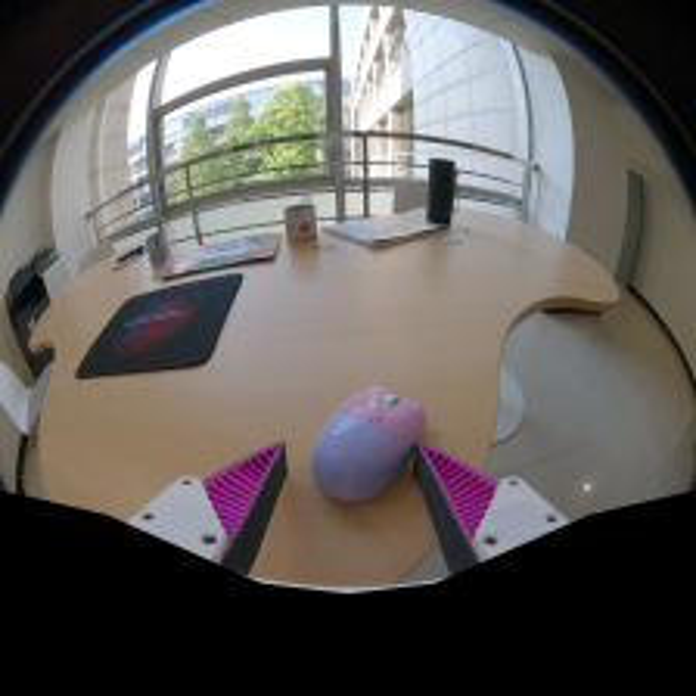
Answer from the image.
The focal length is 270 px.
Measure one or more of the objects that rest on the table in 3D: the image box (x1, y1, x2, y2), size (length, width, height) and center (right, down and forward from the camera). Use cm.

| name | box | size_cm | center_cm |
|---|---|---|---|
| pink and purple mouse | [314, 385, 426, 500] | [8.6, 5.8, 4.1] | [1.4, 7.1, 18.3] |

